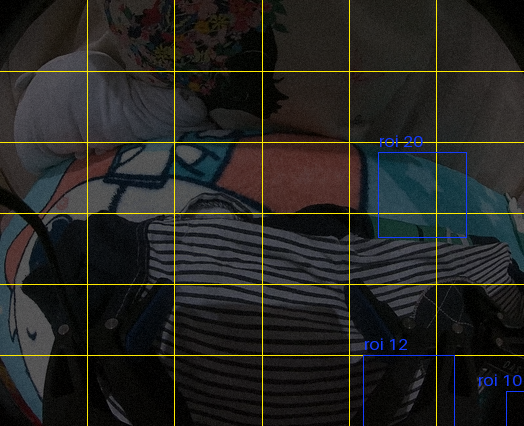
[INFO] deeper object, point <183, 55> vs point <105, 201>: point <105, 201>
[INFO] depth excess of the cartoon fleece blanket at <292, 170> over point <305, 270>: 60 mm
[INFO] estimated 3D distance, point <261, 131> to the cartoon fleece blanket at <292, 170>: 74 mm
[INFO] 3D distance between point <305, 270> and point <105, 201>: 190 mm
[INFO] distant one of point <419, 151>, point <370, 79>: point <419, 151>
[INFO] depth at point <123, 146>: 214 mm
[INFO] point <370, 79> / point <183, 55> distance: 158 mm
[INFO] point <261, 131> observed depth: 203 mm
